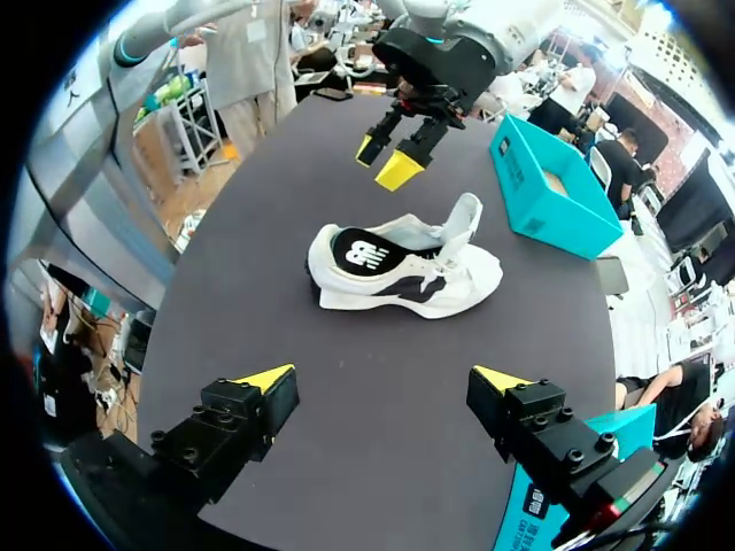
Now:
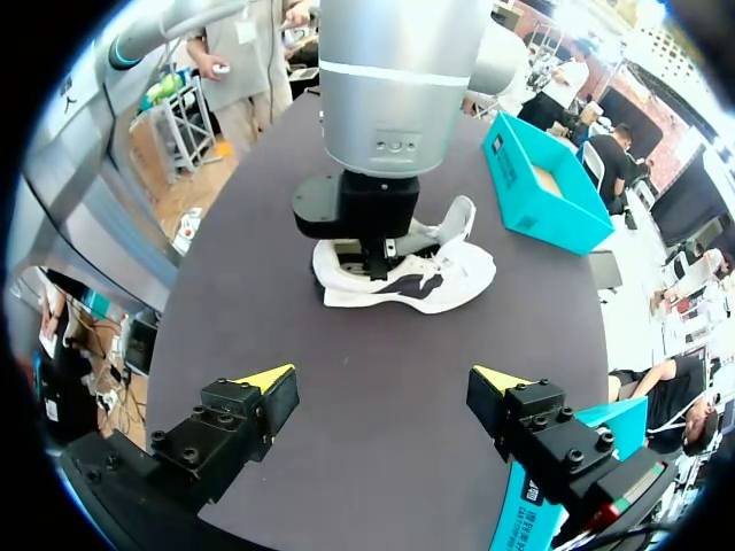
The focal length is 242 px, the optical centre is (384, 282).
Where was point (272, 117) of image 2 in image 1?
[277, 119]
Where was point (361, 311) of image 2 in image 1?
[359, 314]
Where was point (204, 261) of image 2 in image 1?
[204, 260]
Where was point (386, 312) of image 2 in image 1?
[385, 316]
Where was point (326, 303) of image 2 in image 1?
[322, 305]
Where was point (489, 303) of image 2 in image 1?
[495, 307]
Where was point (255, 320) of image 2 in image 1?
[251, 321]
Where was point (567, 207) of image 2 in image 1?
[576, 208]
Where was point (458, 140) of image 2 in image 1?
[464, 142]
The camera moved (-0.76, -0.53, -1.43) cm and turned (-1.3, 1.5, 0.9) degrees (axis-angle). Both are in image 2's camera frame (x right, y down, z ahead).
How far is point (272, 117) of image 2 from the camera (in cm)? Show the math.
In image 1: (277, 119)
Lens distortion: too large to triangulate
Estimated depth ≈ 82.9 cm
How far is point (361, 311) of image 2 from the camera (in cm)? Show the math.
In image 1: (359, 314)
Lens distortion: small
With the camera's turn undone = (359, 314) rotated by (1.3, -1.5, -0.9) degrees = (353, 309)
Parallax in x = 353 - 361 = -8 px, too small to triangulate
Estimated depth ≈ 36.3 cm
